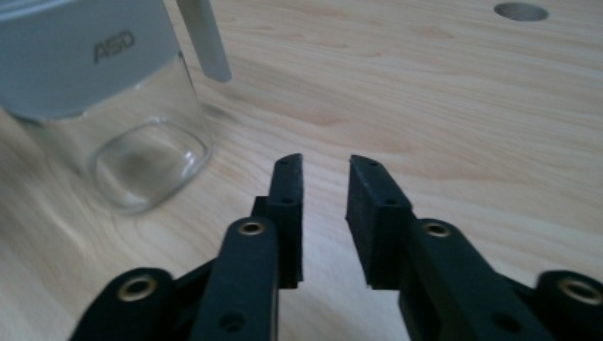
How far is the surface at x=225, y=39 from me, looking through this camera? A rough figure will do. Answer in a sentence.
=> From the viewpoint of this photo, the surface at x=225, y=39 is 31 centimetres away.
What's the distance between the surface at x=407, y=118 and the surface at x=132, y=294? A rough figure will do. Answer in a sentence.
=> A straight line from the surface at x=407, y=118 to the surface at x=132, y=294 would be 20 centimetres long.
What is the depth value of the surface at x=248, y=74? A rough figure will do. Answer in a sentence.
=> The camera sees the surface at x=248, y=74 at a depth of 26 centimetres.
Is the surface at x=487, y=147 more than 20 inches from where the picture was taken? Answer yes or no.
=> No
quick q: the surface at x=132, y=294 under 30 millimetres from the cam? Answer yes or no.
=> No
